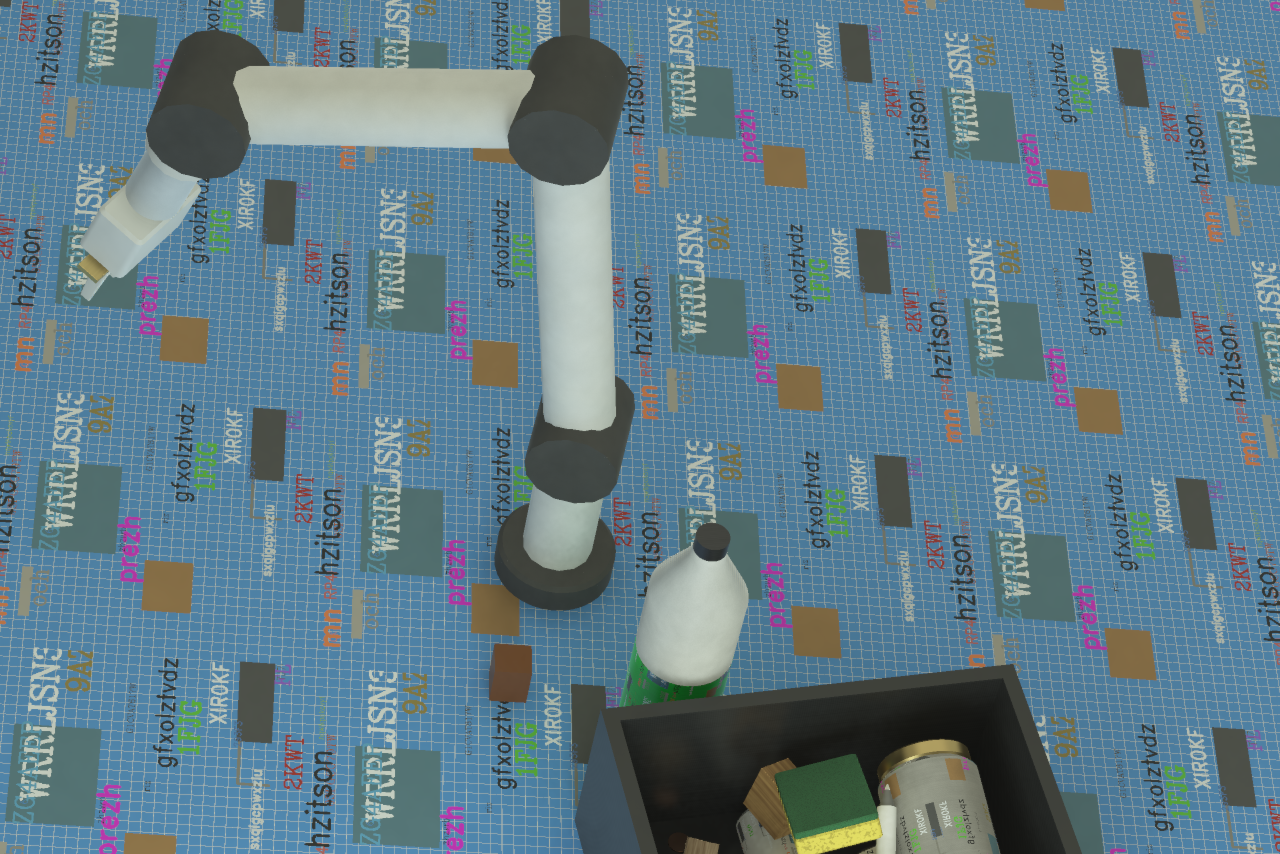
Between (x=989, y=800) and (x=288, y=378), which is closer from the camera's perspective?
(x=989, y=800)

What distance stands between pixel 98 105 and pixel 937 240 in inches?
34.31

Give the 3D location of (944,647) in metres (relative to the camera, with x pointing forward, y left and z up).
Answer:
(3.683, -0.288, -0.208)

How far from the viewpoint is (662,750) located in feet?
11.198

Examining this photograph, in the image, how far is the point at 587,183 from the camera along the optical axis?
3.255 metres

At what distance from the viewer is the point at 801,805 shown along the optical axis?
131.54 inches

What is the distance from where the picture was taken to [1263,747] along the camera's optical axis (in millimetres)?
3662

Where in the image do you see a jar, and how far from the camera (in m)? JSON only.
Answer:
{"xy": [937, 799], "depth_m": 3.357}

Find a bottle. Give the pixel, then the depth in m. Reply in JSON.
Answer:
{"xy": [688, 624], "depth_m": 3.353}

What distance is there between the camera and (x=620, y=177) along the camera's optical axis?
13.188 ft

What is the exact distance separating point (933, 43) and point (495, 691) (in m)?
1.036

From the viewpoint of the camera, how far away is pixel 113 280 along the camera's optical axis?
3.827 m

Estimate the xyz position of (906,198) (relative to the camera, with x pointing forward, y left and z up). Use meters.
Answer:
(4.061, -0.277, 0.238)

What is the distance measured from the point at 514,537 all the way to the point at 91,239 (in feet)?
1.700

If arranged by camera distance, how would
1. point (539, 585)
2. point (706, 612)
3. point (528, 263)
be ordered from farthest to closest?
point (528, 263), point (539, 585), point (706, 612)

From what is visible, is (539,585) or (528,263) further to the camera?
(528,263)

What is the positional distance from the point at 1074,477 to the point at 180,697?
92.5 cm

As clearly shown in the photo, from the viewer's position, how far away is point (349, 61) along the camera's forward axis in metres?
4.071

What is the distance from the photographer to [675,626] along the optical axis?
11.014 ft
